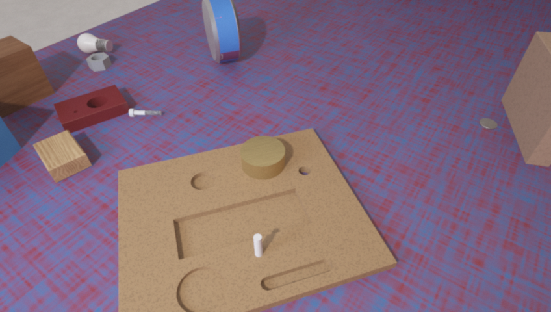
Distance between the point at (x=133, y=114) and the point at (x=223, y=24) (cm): 15 centimeters
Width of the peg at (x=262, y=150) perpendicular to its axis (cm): 4 centimeters
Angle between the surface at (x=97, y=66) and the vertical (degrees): 0 deg
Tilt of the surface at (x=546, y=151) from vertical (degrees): 0 deg
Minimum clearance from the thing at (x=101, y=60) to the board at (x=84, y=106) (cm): 7 centimeters
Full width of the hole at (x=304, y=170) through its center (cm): 1 centimeter
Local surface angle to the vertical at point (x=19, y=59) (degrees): 0 deg
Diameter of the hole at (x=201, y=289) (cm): 4 centimeters
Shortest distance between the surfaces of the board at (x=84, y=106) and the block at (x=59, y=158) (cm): 2 centimeters
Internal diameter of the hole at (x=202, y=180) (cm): 2 centimeters
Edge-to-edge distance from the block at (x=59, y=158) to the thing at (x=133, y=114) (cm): 6 centimeters
